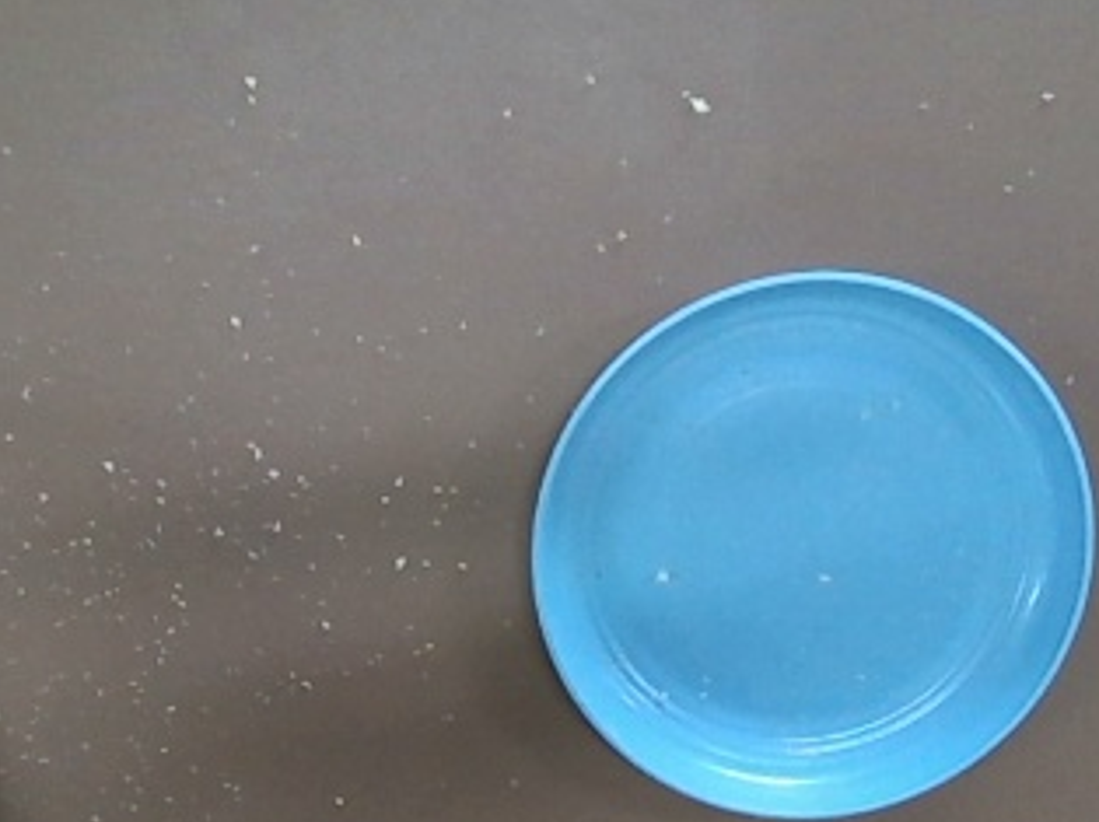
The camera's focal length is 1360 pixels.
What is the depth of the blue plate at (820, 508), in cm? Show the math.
Physical size ≈ 19.9 cm
Opposite edges: (533, 545), (1093, 545)
Size in pixels = 1093 − 533 = 560 px
Distance from the camera = focal length × physical size / size in pixels = 1360 × 19.9 / 560 = 48.3 cm
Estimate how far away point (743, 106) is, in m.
0.47
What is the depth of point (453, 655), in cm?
50.7
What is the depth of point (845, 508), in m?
0.49
